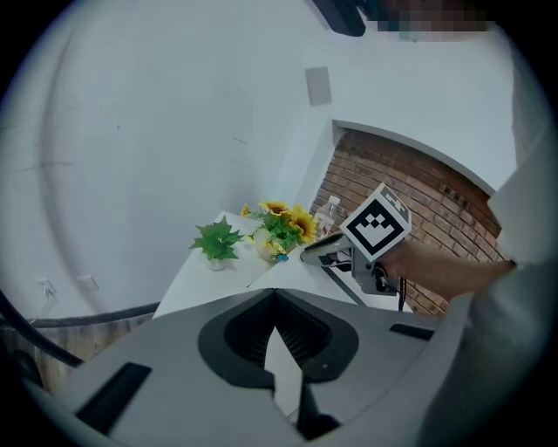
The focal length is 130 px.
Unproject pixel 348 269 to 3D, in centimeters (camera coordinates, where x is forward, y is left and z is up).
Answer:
(21.2, -12.7, -8.3)

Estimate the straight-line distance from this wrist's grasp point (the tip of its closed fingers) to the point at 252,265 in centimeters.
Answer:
23.9

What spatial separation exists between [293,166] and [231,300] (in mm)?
823

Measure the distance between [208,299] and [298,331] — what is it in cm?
20.7

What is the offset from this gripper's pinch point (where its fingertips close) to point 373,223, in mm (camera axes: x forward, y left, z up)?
(26, -106, 53)

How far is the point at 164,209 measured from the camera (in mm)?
436

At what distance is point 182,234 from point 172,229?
0.06 m

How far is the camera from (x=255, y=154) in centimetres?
61.9

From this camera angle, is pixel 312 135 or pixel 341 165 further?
pixel 341 165

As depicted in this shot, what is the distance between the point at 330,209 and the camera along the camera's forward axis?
38.9 cm

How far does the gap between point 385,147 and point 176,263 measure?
1.35m

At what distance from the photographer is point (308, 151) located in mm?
714

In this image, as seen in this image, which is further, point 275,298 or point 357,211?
point 357,211

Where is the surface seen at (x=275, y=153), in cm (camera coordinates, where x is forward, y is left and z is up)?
(69.7, 1.3, 39.7)

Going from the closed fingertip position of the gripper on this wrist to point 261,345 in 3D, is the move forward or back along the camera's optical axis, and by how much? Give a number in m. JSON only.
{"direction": "back", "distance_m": 0.031}

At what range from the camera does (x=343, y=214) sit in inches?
31.35

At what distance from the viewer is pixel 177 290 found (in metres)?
0.19

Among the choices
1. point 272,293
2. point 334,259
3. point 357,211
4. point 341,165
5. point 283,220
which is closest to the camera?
point 272,293

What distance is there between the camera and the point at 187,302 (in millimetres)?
184

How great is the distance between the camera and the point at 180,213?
0.50 metres

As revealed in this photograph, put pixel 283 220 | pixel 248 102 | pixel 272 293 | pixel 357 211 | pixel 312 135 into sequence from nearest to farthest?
pixel 272 293 → pixel 357 211 → pixel 283 220 → pixel 248 102 → pixel 312 135

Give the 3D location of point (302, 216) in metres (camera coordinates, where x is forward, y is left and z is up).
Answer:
(0.346, -0.066, 0.016)

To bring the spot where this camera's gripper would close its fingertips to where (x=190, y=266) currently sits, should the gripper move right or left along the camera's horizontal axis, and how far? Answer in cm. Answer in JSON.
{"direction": "left", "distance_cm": 19.9}

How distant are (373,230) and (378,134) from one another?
0.81 metres

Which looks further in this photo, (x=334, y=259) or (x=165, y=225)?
(x=165, y=225)

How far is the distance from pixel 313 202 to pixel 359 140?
533mm

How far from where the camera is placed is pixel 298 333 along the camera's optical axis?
0.07 m
